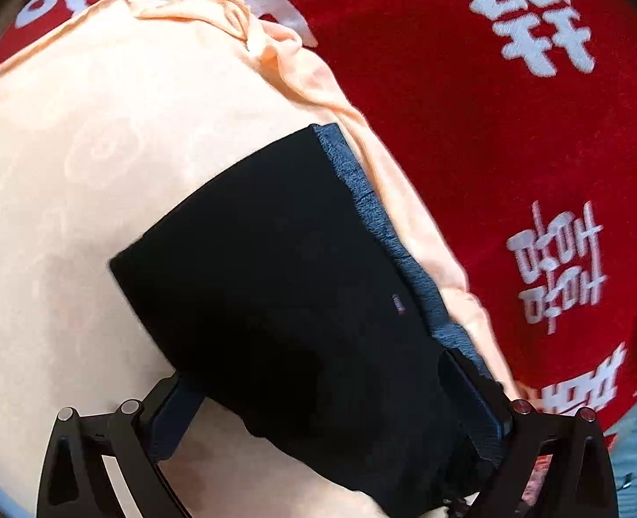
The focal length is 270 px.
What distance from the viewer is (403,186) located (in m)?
0.274

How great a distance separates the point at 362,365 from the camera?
18.8 cm

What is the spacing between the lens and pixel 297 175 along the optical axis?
7.35 inches

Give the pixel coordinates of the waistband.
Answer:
(368,200)

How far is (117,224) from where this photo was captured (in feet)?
0.412

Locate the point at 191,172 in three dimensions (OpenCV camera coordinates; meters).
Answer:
(-0.087, -0.060, 0.161)

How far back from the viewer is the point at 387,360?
20.3 centimetres

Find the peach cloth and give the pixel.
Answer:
(63, 191)

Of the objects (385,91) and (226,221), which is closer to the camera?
(226,221)

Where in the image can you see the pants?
(281,270)

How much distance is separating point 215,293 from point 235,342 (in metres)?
0.031

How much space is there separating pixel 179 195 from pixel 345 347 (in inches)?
6.08

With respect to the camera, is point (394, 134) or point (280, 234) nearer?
point (280, 234)

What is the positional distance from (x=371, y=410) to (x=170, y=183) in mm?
220

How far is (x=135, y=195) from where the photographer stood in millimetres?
135

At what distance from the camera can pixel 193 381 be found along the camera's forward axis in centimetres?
9.8

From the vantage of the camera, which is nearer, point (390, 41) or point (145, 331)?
point (145, 331)

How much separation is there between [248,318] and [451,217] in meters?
0.255

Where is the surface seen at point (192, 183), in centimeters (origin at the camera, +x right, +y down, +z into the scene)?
(-8.4, -5.1, 16.1)

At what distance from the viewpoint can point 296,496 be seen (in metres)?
0.144
